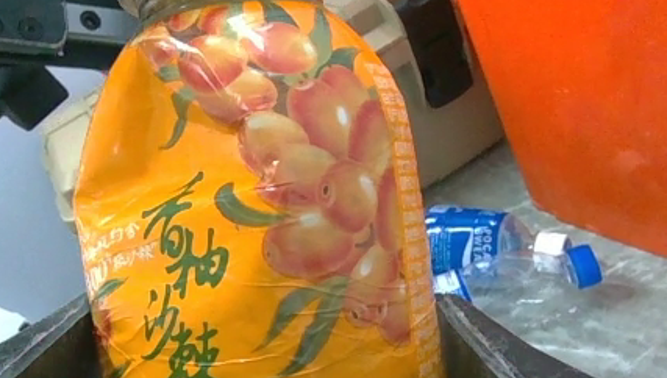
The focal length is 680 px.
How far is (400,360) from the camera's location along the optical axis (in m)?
0.104

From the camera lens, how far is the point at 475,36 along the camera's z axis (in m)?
0.536

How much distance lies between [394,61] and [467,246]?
0.175 meters

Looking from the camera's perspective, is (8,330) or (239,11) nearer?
(239,11)

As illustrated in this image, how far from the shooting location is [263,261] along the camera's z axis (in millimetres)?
98

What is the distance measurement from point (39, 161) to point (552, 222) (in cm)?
52.9

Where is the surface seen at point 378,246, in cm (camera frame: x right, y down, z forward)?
(0.7, 0.9, 10.4)

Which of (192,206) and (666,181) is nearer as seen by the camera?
(192,206)

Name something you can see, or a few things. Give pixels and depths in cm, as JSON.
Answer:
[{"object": "blue-capped bottle", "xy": [505, 250], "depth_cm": 52.7}]

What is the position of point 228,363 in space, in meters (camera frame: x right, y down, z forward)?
(-0.015, 0.025, 0.096)

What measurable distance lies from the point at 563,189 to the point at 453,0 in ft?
0.623

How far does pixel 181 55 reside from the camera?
0.105 m

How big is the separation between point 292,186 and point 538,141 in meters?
0.489

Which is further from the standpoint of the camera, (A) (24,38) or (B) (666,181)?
(B) (666,181)

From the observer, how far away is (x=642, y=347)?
1.510 feet

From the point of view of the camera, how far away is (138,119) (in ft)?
0.348

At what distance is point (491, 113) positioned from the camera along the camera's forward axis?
27.11 inches

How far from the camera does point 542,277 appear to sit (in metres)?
0.515
